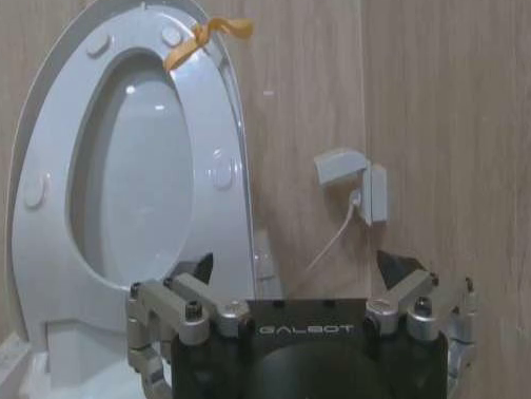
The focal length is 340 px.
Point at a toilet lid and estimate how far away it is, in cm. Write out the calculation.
Position in the image: (143, 147)
Edges: (12, 165), (244, 147)
Size in the image = √((244 - 12)² + (165 - 147)²) = 233 px
Physical size ≈ 37.8 cm
Depth = focal length × physical size / size in the image = 340 × 37.8 / 233 = 55.2 cm
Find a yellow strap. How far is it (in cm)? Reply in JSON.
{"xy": [241, 29], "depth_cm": 58.6}
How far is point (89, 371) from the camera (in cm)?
55.3
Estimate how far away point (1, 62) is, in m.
0.831
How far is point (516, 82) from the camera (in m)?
0.356
